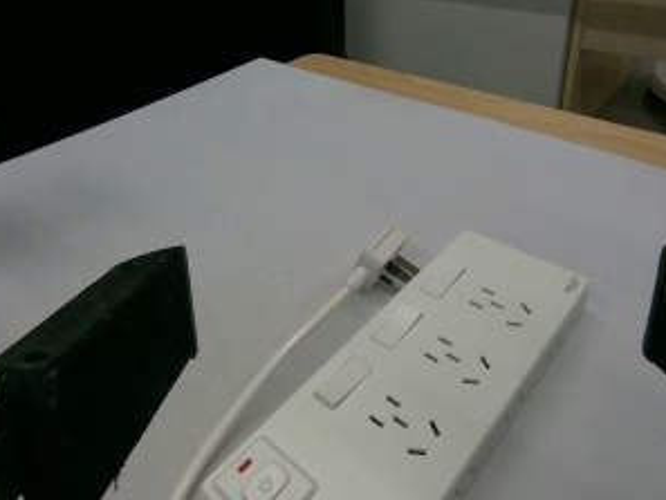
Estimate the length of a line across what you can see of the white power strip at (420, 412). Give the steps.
True size: about 8.7 cm
Edge pixels: (349, 339), (476, 469)
Size in the image = sqrt((476 - 349)^2 + (469 - 339)^2) = 182 px
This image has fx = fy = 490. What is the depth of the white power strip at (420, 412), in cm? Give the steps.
Depth = focal length * true size / size in the image = 490 * 8.7 / 182 = 23.4 cm
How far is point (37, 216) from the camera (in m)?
0.427
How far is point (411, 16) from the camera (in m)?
1.640
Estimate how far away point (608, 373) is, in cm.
25.7
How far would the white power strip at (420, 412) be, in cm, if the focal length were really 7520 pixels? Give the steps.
Depth = focal length * true size / size in the image = 7520 * 8.7 / 182 = 359.5 cm
